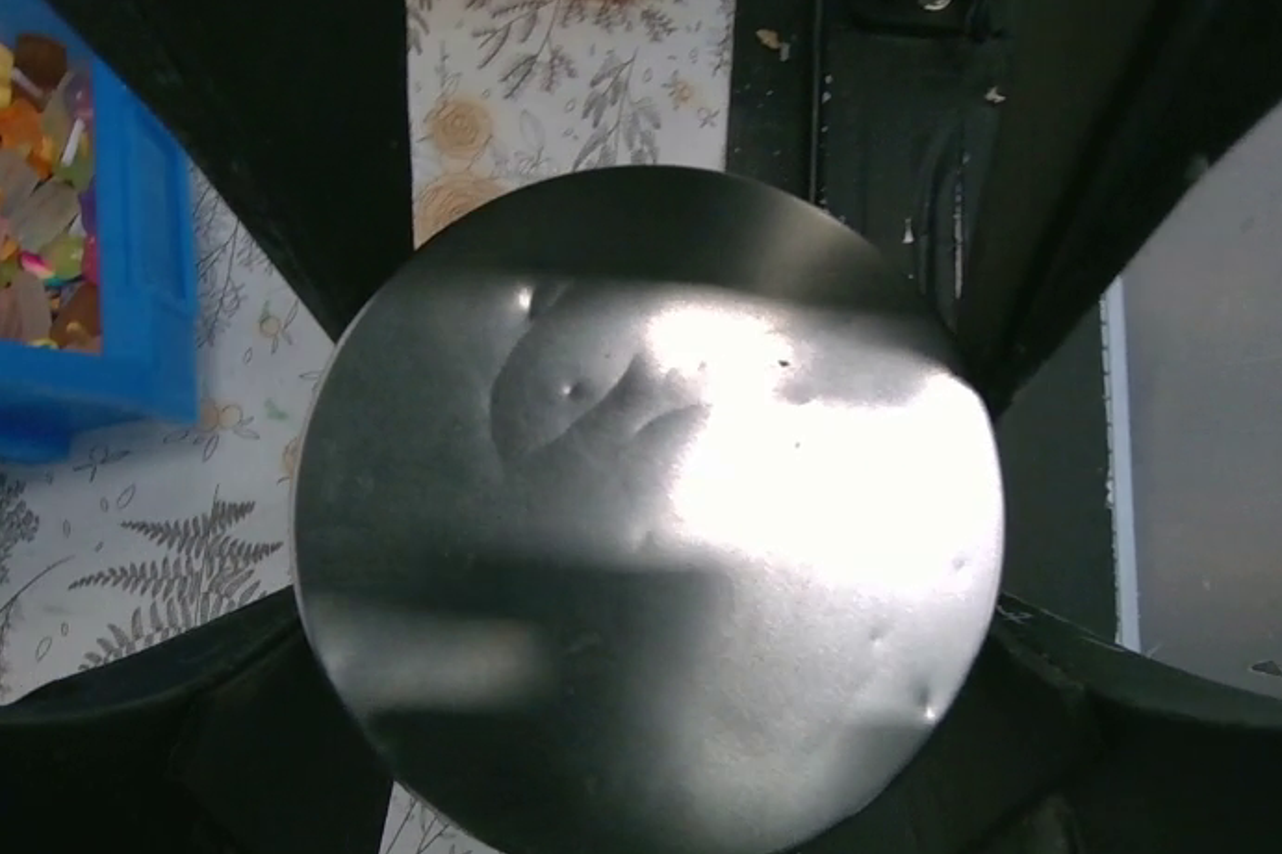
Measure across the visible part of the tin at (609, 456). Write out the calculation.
True span ≈ 8.1 cm
Edge pixels: (476, 212), (815, 834)
Span in the image = √((815 - 476)² + (834 - 212)²) = 708 px
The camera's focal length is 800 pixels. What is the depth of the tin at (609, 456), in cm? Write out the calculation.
Depth = focal length × true span / span in the image = 800 × 8.1 / 708 = 9.2 cm
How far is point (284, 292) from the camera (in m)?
0.321
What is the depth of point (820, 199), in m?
0.339
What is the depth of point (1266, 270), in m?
0.338
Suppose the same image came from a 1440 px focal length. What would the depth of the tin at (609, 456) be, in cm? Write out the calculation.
Depth = focal length × true span / span in the image = 1440 × 8.1 / 708 = 16.5 cm
